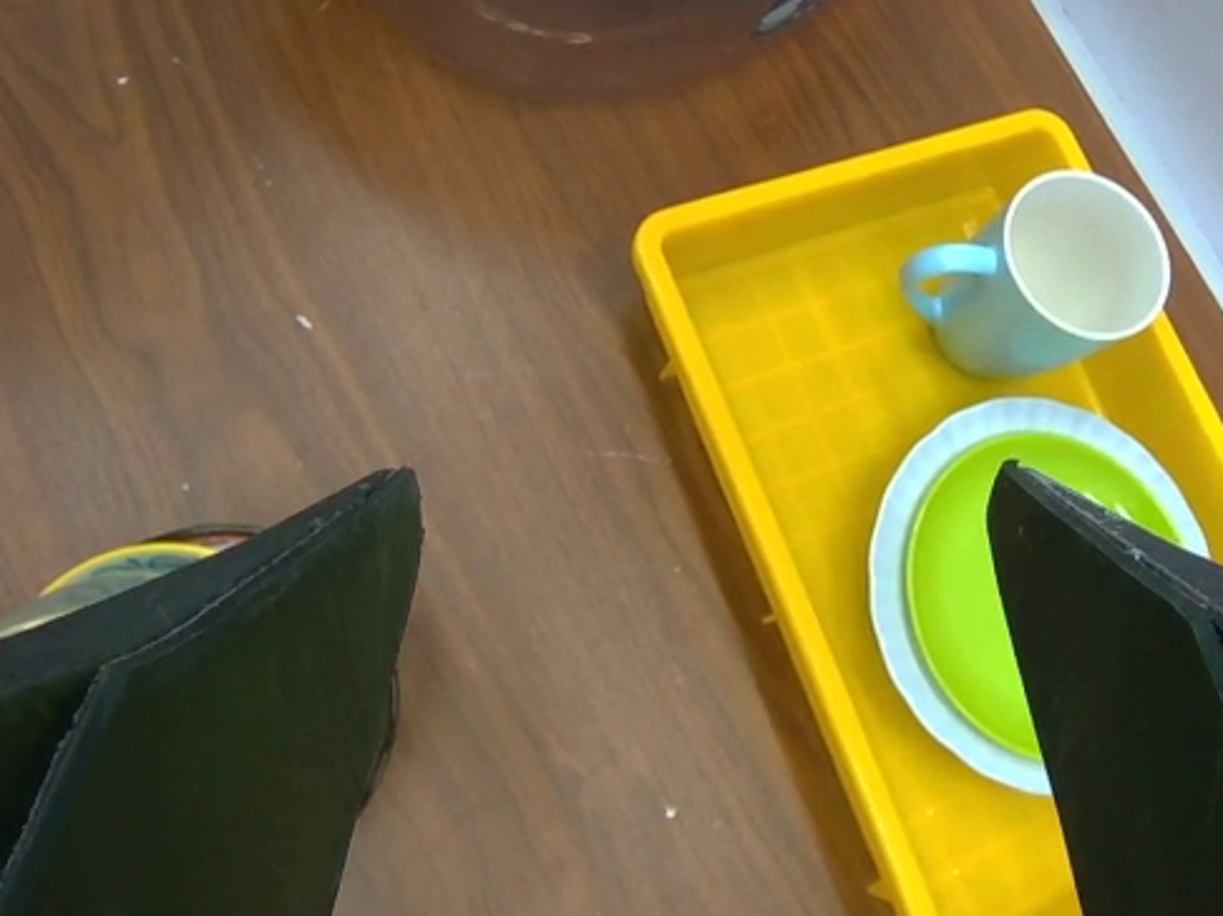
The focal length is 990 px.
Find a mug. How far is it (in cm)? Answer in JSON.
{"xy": [1063, 278], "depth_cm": 45.3}
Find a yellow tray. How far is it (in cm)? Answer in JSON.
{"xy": [801, 356], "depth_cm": 50.7}
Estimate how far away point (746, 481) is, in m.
0.418
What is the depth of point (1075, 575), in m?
0.114
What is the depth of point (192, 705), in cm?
8.4
